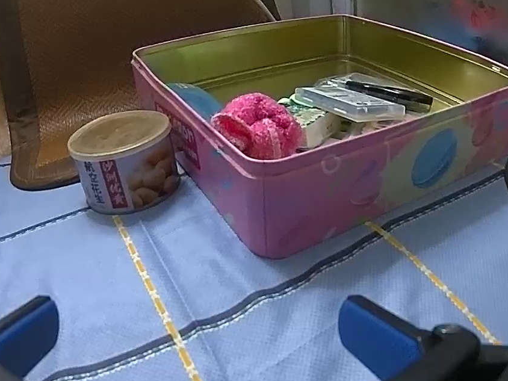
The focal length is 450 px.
- Suppose the frame were flipped horizontally; would the black pen located at (386, 91) then be rightward of the round food can located at (125, 162)?
- No
- Would shifting the round food can located at (125, 162) to the right, in the camera's view, reduce its clearance from the black pen located at (386, 91)?
- Yes
